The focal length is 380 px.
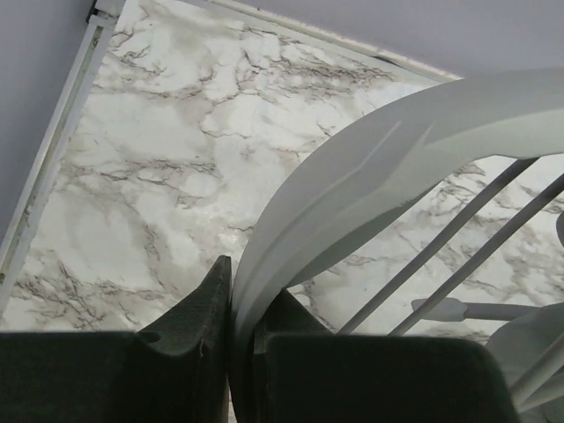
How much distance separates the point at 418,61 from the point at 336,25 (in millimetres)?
98

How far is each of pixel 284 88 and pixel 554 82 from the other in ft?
1.194

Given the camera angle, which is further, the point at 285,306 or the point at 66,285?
the point at 66,285

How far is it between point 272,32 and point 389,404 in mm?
450

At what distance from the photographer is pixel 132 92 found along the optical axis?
0.419 m

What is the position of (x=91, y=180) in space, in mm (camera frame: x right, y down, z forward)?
(-212, -35, 412)

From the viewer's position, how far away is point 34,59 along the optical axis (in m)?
0.402

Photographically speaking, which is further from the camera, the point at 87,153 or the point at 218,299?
the point at 87,153

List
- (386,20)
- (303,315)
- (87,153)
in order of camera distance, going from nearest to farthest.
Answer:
(303,315)
(386,20)
(87,153)

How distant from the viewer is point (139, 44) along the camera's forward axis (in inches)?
16.65

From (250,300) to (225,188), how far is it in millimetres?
332

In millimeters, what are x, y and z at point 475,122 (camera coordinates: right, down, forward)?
(36, -17, 73)

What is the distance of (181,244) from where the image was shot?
40.7 centimetres

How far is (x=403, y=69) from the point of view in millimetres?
424

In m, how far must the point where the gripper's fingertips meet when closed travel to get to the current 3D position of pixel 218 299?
0.053

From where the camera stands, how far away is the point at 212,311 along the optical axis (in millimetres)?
87

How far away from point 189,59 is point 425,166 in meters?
0.405

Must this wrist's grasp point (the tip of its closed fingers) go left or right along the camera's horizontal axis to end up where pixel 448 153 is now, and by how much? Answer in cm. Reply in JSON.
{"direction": "right", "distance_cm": 4.6}

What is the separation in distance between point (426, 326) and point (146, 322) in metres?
0.297

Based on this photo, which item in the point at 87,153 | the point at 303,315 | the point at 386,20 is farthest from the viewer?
the point at 87,153

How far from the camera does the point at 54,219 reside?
409 mm

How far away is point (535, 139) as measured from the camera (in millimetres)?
73

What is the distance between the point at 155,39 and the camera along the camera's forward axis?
424mm

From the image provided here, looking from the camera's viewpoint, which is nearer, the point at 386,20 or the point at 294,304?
the point at 294,304

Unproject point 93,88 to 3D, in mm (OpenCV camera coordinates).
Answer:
(-212, -139, 420)

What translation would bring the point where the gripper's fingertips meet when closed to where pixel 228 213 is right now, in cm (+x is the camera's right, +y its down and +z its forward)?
(-4.4, -1.8, 26.2)

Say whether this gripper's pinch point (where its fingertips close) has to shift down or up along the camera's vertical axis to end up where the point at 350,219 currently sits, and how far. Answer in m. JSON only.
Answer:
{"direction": "up", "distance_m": 0.019}
